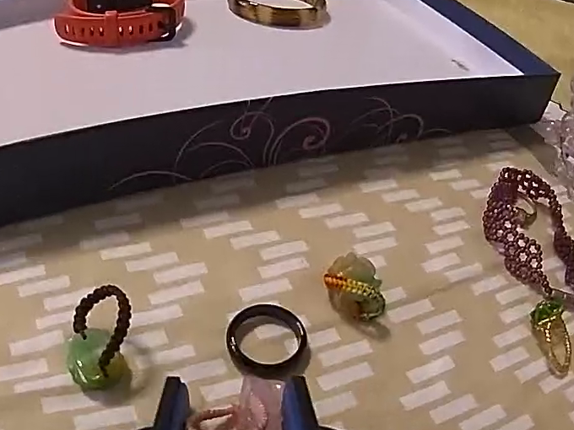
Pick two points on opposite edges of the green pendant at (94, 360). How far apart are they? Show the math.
Physical span ≈ 1.5 cm
Endpoints: (81, 335), (107, 386)
Span in the image = √((107 − 81)² + (386 − 335)²) = 57 px
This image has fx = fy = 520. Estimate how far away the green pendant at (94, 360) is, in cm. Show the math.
Distance = focal length × physical span / span in the image = 520 × 1.5 / 57 = 13.7 cm
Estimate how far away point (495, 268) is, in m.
0.17
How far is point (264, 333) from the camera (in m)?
0.15
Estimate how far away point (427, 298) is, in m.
0.16
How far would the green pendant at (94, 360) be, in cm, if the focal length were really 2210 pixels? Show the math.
Distance = focal length × physical span / span in the image = 2210 × 1.5 / 57 = 58.2 cm
